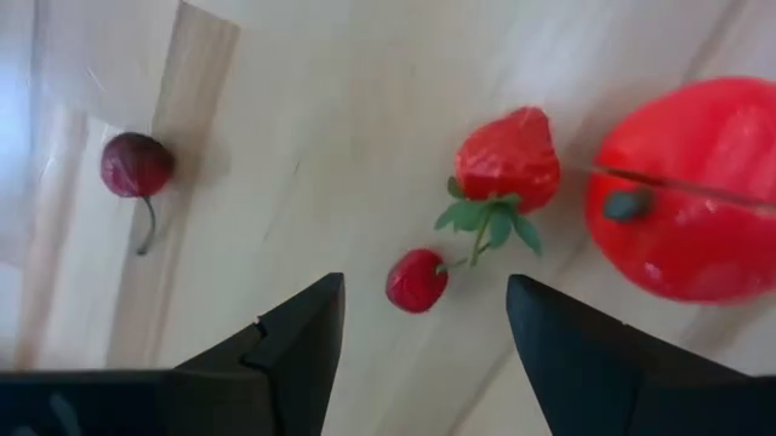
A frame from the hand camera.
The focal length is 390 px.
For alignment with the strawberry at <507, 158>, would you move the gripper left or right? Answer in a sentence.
Measured against the claw, the strawberry at <507, 158> lies right.

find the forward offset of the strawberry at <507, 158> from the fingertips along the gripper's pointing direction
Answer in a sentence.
Moving straight along its axis, the tool tip reaches the level of the strawberry at <507, 158> after 1.5 centimeters.

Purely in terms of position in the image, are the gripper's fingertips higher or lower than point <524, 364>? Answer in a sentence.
In the image, the gripper's fingertips appear higher than point <524, 364>.

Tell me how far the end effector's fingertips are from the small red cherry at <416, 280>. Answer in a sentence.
The small red cherry at <416, 280> sits 3.3 centimeters from the gripper's fingertips.

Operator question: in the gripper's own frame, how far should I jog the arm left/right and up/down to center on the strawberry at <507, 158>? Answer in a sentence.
Aligning the claw with the strawberry at <507, 158> in the end effector's frame takes 2.3 centimeters to the right and 3.4 centimeters up.

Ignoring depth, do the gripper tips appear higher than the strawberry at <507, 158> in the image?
No.

